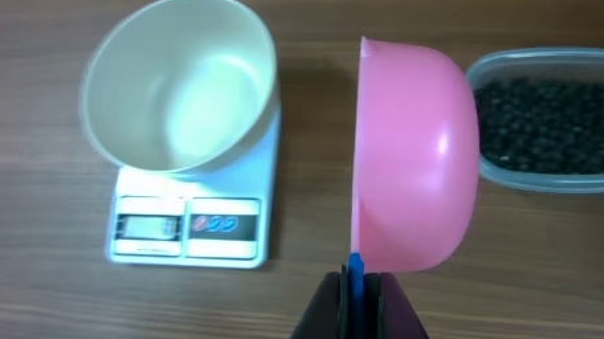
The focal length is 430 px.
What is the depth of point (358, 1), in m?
0.487
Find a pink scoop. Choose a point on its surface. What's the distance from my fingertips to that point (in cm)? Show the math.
Where the fingertips would meet: pixel (360, 294), depth: about 9.5 cm
Pink scoop: pixel (416, 151), depth: about 9.0 cm
Forward = object depth - fingertip depth = 9.0 - 9.5 = -0.5 cm
Right of the fingertips: about 1.2 cm
Down from the fingertips: about -3.2 cm
Distance = sqrt(forward^2 + right^2 + down^2) = sqrt((-0.5)^2 + 1.2^2 + (-3.2)^2) = 3.5 cm
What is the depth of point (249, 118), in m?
0.404
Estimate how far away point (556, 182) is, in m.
0.325
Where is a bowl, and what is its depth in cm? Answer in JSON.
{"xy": [178, 89], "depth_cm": 42.4}
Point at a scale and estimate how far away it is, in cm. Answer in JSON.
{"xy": [184, 223], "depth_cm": 39.8}
